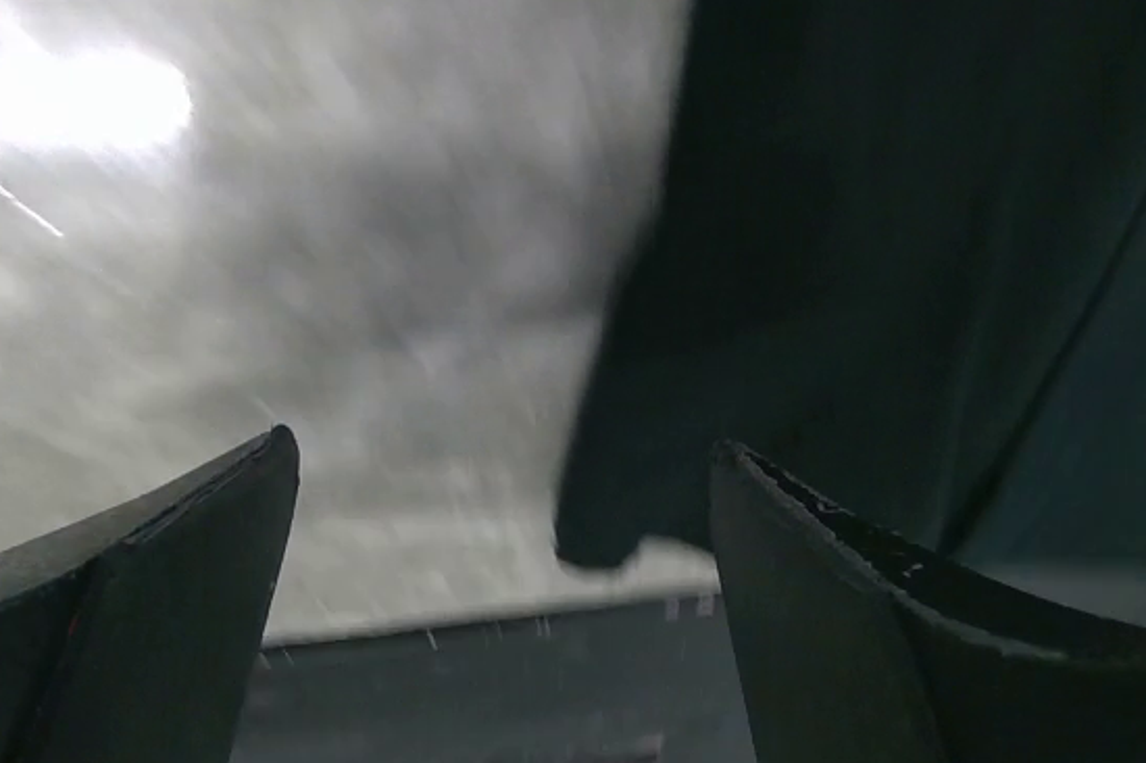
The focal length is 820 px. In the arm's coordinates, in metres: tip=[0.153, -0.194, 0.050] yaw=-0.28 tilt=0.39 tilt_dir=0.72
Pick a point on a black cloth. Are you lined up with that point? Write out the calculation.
Black cloth: at (913, 278)
Where the gripper would land: (466, 334)
Gap right in the image ≈ 0.110 m
Gap up in the image ≈ 0.006 m
Image right, in the arm's axes = (cos(yaw), sin(yaw)) = (cos(-0.28), sin(-0.28)) = (0.961, -0.276)
Image up, in the arm's axes = (-sin(yaw), cos(yaw)) = (0.276, 0.961)
Move = gap right × image right + gap up × image up = 0.110 × (0.961, -0.276) + 0.006 × (0.276, 0.961) = (0.107, -0.025) m
Target = tip + move = (0.153, -0.194) + (0.107, -0.025) = (0.260, -0.219) m
Length of the move = √(0.107² + (-0.025)²) = 0.110 m
Lined up (within 0.02 m)? 0.110 ≥ 0.02, so no
